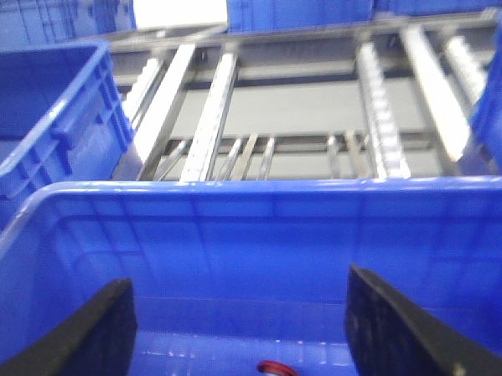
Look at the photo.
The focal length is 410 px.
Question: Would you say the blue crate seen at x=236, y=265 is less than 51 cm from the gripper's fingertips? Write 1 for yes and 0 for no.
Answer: 1

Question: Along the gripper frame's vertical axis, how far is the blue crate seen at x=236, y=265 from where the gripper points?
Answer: down: 13.9 cm

